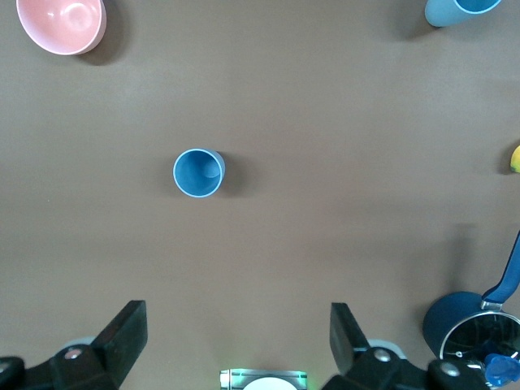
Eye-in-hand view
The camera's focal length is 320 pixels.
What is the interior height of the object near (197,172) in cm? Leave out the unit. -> 10.2
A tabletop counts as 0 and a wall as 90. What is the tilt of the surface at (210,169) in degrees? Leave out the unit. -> 7
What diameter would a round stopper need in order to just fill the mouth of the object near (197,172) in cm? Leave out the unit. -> 7.2
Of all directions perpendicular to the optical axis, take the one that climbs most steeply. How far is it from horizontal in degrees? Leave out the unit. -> 13
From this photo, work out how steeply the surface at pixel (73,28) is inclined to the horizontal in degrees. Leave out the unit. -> 8
